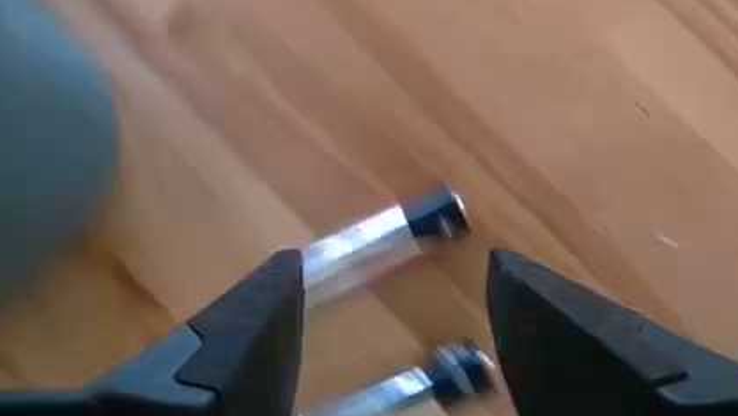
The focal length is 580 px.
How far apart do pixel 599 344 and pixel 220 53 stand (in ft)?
0.405

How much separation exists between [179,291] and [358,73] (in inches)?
3.05

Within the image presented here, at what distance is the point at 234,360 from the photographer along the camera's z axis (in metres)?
0.065

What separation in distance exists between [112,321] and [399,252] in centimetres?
8.3

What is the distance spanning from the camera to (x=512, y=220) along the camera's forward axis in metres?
0.151

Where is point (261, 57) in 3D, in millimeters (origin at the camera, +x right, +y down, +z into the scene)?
(-30, -41, 154)

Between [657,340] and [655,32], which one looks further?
[655,32]

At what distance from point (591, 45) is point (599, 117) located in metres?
0.019

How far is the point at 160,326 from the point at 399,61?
0.098 metres

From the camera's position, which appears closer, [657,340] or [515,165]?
[657,340]

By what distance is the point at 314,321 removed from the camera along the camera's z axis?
0.511 feet

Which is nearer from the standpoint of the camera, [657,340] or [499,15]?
[657,340]

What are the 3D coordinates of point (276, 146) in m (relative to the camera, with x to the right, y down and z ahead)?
(-0.025, -0.017, 0.154)

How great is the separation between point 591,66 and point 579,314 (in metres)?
0.090

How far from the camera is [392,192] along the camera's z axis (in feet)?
0.500

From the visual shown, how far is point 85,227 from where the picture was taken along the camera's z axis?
160 mm

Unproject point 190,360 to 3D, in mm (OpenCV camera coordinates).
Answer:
(-20, 17, 64)

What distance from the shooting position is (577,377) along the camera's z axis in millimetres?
75

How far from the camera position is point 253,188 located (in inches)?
6.12

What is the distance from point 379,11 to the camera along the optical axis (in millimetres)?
150

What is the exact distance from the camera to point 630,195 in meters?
0.148
